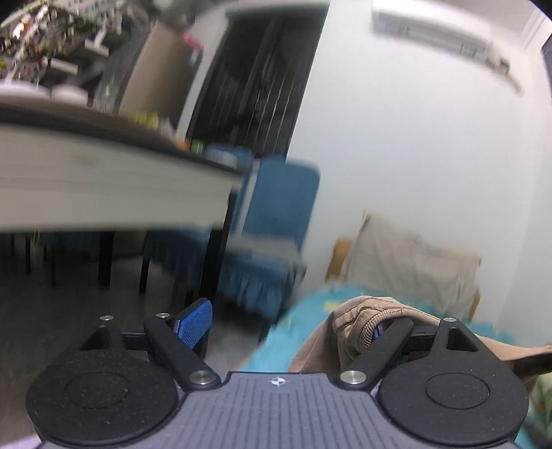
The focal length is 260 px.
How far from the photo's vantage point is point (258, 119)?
1657 millimetres

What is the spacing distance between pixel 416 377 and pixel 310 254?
1.417m

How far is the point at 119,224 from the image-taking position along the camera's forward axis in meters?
0.471

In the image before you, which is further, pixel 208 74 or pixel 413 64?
pixel 208 74

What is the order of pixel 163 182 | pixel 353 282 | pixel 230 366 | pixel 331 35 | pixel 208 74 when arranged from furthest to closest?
pixel 208 74
pixel 331 35
pixel 353 282
pixel 230 366
pixel 163 182

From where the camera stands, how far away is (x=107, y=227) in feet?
1.448

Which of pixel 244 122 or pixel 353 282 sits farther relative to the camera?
pixel 244 122

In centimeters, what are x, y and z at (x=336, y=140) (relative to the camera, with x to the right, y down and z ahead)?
(33.4, -57.2, 137.8)

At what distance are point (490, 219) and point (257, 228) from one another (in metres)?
1.364

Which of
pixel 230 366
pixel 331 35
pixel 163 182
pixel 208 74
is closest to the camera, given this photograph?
pixel 163 182

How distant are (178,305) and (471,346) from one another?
4.761 ft

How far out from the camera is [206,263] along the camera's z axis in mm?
886

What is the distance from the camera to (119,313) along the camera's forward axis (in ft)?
3.505

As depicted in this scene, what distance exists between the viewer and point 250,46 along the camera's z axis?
5.380ft

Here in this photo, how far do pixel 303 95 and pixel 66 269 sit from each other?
74.25 inches

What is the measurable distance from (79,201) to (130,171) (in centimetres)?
12.6

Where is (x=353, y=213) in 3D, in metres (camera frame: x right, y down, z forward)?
(0.408, -0.145, 1.359)

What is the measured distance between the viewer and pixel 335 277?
4.080 feet

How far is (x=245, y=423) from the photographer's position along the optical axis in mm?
44

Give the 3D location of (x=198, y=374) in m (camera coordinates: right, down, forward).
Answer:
(-0.022, 0.037, 0.061)

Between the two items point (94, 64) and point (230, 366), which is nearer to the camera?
point (230, 366)

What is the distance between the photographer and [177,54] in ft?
4.826

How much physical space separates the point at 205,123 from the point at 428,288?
6.157 ft
